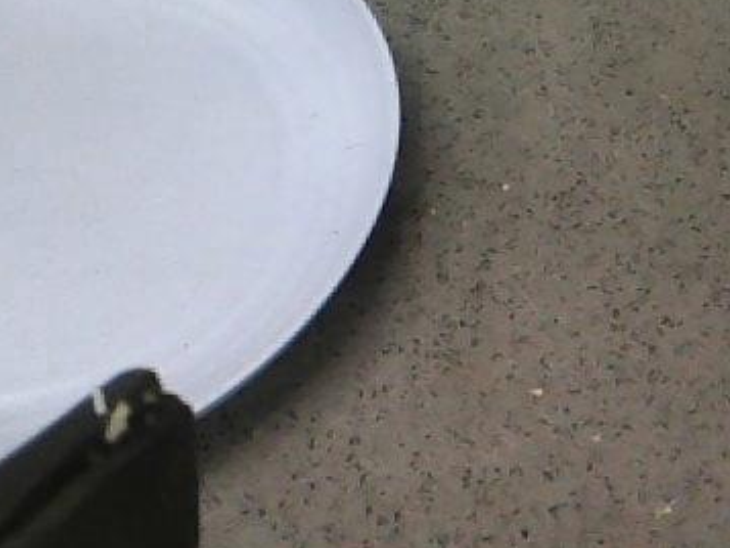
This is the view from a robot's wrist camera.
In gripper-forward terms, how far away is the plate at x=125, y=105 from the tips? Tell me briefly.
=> Something like 8.7 in.
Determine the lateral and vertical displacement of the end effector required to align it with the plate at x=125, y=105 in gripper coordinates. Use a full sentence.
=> Move the gripper 5.0 in to the left and 1.2 in down.
